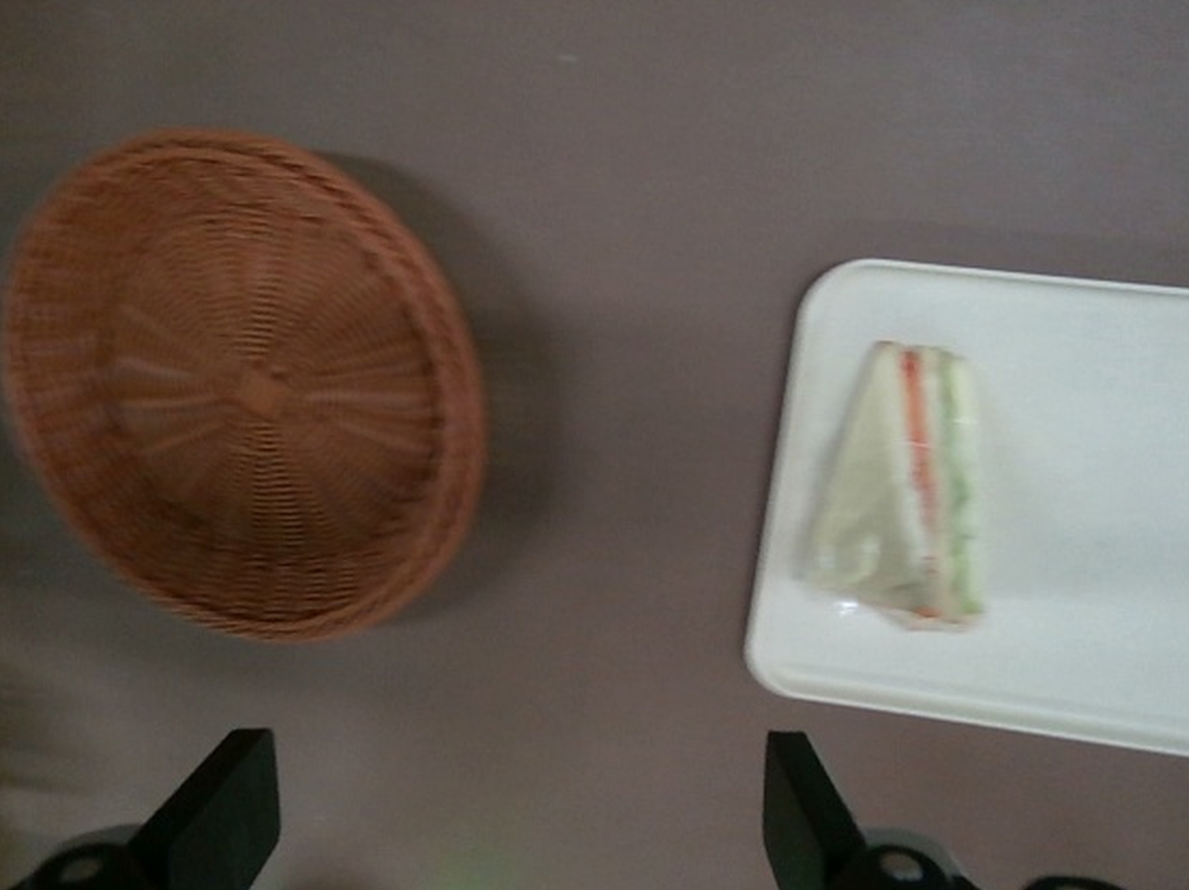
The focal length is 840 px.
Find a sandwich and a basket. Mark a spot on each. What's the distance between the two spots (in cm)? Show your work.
Sandwich: pixel (904, 490), depth: about 46.9 cm
Basket: pixel (243, 380), depth: about 50.7 cm
Difference across the image: about 39.5 cm
Depth difference = 50.7 - 46.9 = 3.8 cm
Distance = sqrt(difference across the image^2 + depth difference^2) = sqrt(39.5^2 + 3.8^2) = 39.7 cm
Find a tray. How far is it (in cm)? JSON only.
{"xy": [1121, 638], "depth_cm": 47.8}
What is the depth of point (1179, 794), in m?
0.505
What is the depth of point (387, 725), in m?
0.588
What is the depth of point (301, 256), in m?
0.473
